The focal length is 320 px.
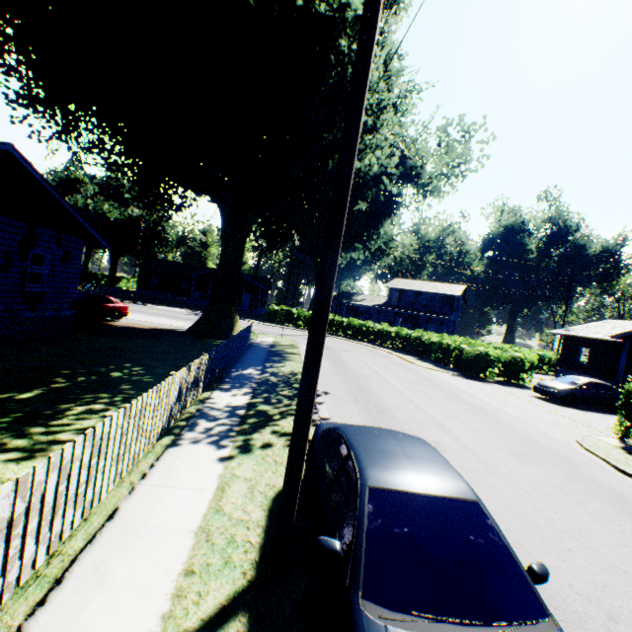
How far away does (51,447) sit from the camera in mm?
5625

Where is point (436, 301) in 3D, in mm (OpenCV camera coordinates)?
(18279, -2164, 47750)

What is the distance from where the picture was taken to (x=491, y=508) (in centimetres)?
607

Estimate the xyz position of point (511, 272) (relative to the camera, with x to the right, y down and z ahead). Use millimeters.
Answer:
(46096, -10386, 74688)

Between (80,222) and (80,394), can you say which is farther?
(80,222)

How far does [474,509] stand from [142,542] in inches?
152

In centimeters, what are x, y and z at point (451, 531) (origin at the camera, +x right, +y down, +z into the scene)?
(128, 203, 297)

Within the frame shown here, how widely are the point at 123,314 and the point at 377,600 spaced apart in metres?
22.9

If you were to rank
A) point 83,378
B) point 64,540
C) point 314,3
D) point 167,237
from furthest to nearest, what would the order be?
point 167,237 > point 314,3 > point 83,378 > point 64,540

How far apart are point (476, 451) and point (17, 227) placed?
668 inches

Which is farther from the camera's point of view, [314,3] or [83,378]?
[314,3]

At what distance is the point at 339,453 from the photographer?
4160 mm

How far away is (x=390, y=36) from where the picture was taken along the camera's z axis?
12414 millimetres

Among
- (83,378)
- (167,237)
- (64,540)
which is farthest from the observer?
(167,237)

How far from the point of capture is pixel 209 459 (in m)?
5.93

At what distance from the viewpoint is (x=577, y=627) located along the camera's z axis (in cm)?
378

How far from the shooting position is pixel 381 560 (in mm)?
2664

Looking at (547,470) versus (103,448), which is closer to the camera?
(103,448)

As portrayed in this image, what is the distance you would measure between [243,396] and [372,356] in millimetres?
16207

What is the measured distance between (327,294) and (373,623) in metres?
2.80

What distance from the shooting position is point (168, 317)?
27.8m

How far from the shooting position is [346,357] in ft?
71.6

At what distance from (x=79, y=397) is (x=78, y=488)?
5.10 meters
